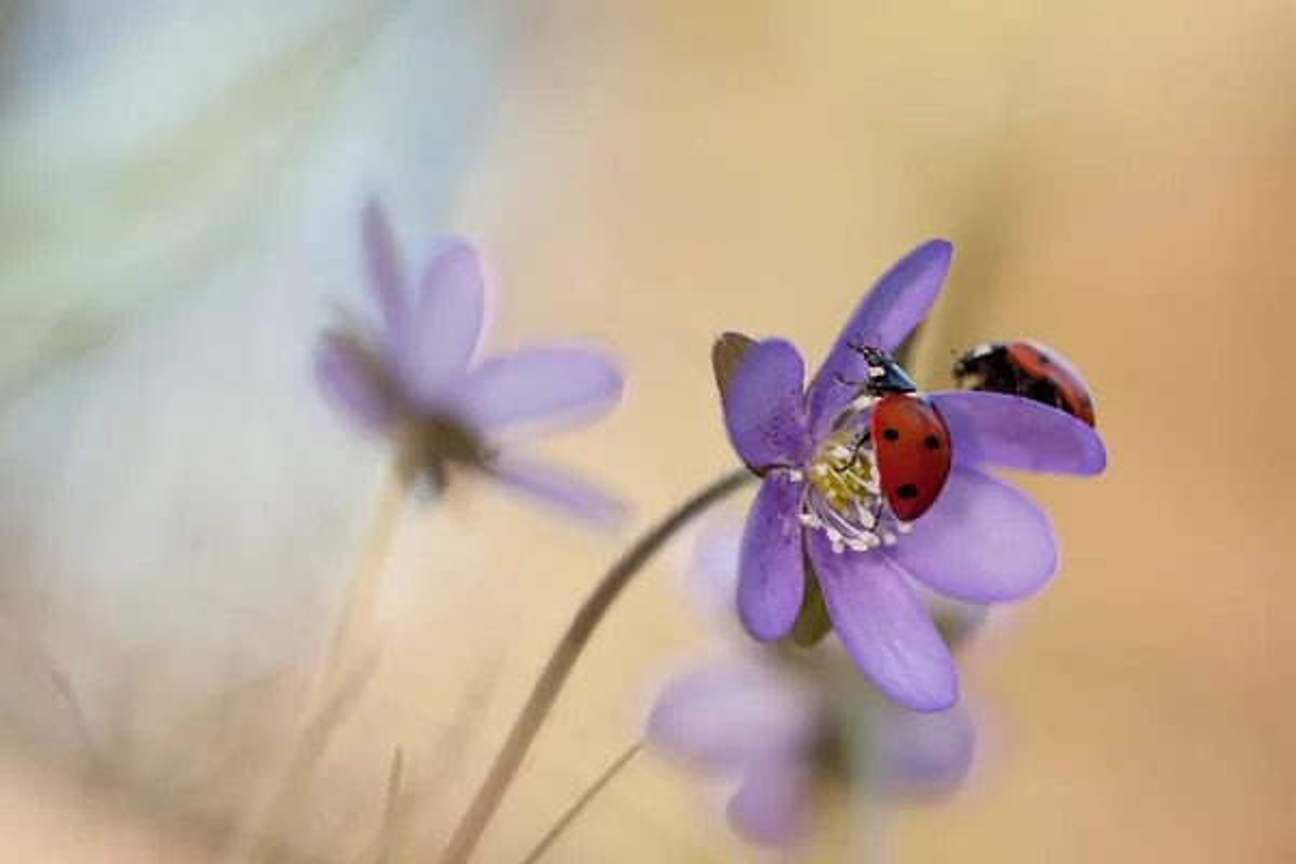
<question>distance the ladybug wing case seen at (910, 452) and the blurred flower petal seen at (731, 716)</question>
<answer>2.6 cm</answer>
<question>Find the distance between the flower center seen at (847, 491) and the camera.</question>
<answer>8.7 cm</answer>
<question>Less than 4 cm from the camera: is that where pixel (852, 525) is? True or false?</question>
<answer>False</answer>
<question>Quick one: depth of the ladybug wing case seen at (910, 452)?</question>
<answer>8.2 cm</answer>
